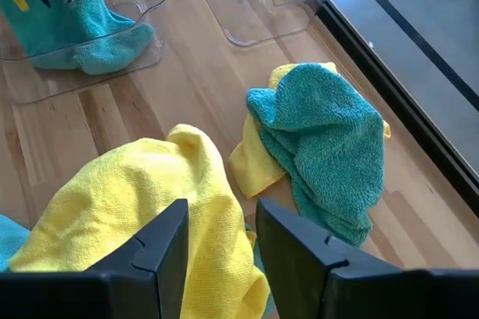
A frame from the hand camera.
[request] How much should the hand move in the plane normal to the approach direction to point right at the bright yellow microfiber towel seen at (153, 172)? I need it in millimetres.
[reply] You'd move 58 mm left and 61 mm down.
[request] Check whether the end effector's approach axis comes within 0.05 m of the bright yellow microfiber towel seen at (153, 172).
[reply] No.
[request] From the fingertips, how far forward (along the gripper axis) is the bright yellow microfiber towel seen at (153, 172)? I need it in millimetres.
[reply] Something like 181 mm.
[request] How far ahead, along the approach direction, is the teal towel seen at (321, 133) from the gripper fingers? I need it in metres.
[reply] Around 0.223 m forward.
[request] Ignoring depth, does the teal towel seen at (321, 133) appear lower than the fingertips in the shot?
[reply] No.
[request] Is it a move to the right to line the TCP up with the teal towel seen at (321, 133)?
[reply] Yes.
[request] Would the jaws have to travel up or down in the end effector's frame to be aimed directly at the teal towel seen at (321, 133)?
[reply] Shift down.
